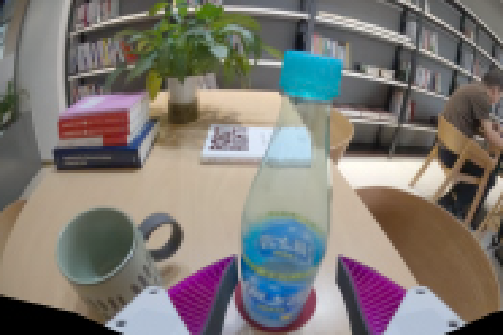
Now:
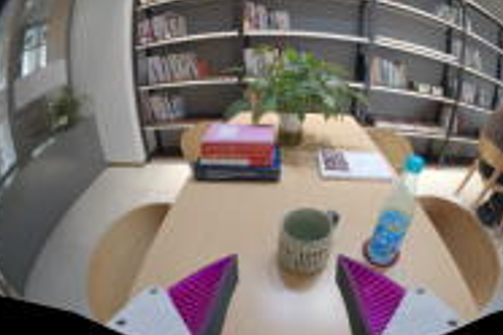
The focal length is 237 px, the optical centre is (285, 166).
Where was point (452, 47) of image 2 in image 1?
[407, 28]
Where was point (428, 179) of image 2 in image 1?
[377, 170]
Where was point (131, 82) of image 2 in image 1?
[61, 72]
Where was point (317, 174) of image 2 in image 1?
[198, 156]
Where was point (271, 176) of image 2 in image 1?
[130, 160]
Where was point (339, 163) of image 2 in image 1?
[234, 141]
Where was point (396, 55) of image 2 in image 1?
[340, 34]
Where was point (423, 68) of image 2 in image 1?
[372, 50]
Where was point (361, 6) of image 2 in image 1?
out of view
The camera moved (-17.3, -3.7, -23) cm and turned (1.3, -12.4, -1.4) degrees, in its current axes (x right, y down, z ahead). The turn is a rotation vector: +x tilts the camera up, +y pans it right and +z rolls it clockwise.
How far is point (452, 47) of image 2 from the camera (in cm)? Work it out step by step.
In image 1: (407, 28)
Lens distortion: too large to triangulate
Estimated depth ~ 177.8 cm
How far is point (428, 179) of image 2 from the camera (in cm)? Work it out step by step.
In image 1: (377, 170)
Lens distortion: too large to triangulate
Estimated depth ~ 212.9 cm
